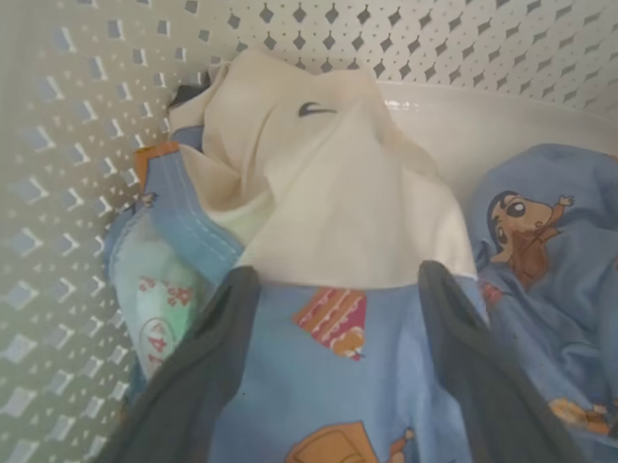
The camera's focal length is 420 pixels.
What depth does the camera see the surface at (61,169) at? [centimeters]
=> Maybe 13.0 centimeters.
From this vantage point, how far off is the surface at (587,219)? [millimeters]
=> 139 millimeters.
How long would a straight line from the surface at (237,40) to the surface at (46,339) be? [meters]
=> ~0.124 meters
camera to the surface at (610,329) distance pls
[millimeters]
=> Depth: 122 millimeters.
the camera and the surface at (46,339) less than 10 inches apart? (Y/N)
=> Y
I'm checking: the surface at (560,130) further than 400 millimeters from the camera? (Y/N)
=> N
